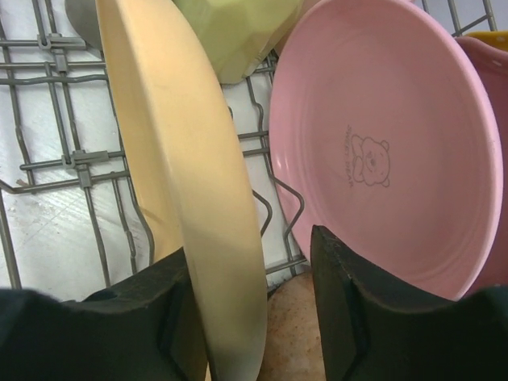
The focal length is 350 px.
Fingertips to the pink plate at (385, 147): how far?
About 3.9 inches from the pink plate at (385, 147).

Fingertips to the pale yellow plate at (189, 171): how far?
About 3.1 inches from the pale yellow plate at (189, 171).

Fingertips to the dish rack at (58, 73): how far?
About 8.0 inches from the dish rack.

